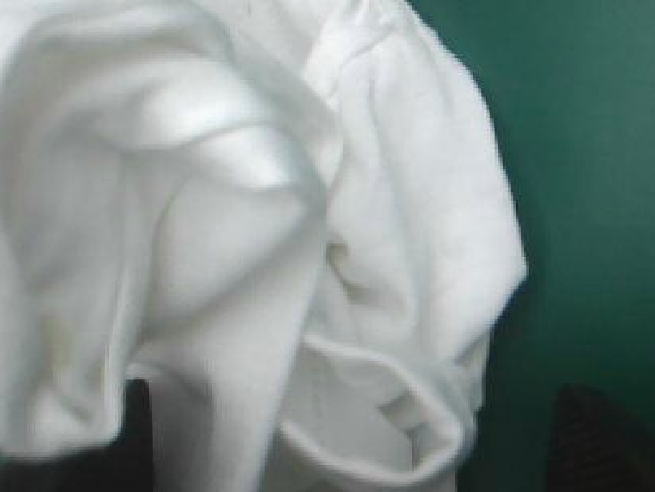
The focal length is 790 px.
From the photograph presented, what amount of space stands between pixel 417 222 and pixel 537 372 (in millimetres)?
33

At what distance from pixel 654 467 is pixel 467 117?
6.4cm

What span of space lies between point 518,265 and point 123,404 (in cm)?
6.5

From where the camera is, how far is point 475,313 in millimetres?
128

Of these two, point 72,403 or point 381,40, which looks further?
point 381,40

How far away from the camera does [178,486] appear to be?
12.1 centimetres

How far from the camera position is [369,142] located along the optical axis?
0.130m

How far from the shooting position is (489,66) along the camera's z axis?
13.6cm

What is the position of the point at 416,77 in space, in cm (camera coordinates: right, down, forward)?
(1.5, -2.9, 13.3)

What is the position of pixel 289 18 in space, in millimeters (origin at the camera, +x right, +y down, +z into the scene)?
(-7, -41, 142)

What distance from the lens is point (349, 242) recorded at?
0.419 feet

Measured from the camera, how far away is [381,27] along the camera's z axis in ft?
0.443

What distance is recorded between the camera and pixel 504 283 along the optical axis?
0.419ft

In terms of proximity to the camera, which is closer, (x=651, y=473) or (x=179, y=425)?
(x=651, y=473)

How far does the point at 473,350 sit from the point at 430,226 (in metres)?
0.022

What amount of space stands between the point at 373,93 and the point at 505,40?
25mm

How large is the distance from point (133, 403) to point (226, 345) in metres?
0.015

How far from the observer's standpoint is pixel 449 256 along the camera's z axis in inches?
5.14

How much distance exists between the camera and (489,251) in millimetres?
129

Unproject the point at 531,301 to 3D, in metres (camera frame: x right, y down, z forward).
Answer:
(0.035, 0.009, 0.135)

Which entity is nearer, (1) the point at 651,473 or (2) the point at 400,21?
(1) the point at 651,473
